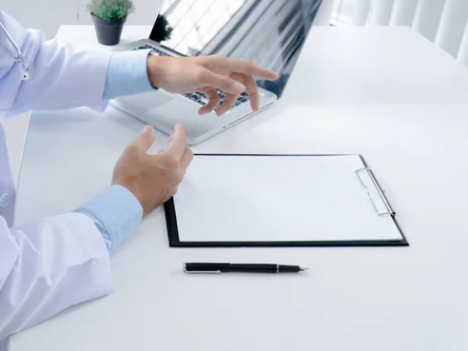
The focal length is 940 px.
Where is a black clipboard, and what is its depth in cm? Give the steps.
Pixel: (287, 243)
Edges: (167, 224), (394, 215)
Size in pixels = √((394 - 167)² + (224 - 215)²) = 227 px
Real size ≈ 29.9 cm
Depth = focal length × real size / size in pixels = 940 × 29.9 / 227 = 123.8 cm
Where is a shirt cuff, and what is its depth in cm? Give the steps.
Pixel: (113, 214)
Edges: (105, 190), (123, 240)
Size in pixels = √((123 - 105)² + (240 - 190)²) = 53 px
Real size ≈ 6.8 cm
Depth = focal length × real size / size in pixels = 940 × 6.8 / 53 = 120.6 cm
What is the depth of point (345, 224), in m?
1.252
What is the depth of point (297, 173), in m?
1.358
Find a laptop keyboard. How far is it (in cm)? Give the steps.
Pixel: (198, 95)
Edges: (135, 48), (235, 107)
Size in pixels = √((235 - 135)² + (107 - 48)²) = 116 px
Real size ≈ 19.1 cm
Depth = focal length × real size / size in pixels = 940 × 19.1 / 116 = 154.8 cm
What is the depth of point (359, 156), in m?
1.412
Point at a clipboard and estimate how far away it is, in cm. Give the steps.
Pixel: (356, 173)
Edges: (165, 215), (388, 204)
Size in pixels = √((388 - 165)² + (215 - 204)²) = 223 px
Real size ≈ 30.7 cm
Depth = focal length × real size / size in pixels = 940 × 30.7 / 223 = 129.4 cm
